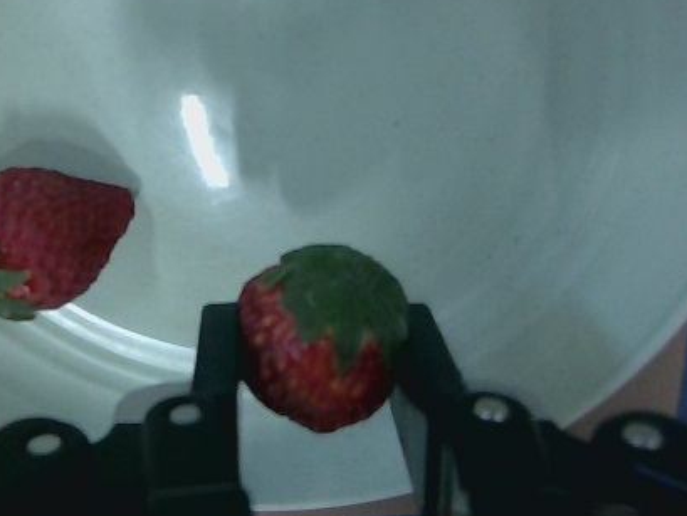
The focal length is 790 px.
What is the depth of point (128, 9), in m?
0.155
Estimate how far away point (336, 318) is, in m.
0.127
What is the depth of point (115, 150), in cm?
17.2
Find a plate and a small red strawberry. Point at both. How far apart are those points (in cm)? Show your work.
Plate: pixel (440, 17), depth ≈ 15.4 cm
Small red strawberry: pixel (41, 231), depth ≈ 15.8 cm
Gap across the image ≈ 9.0 cm
Depth gap = 15.8 − 15.4 = 0.4 cm
Total distance = √(gap across the image² + depth gap²) = √(9.0² + 0.4²) = 9.0 cm
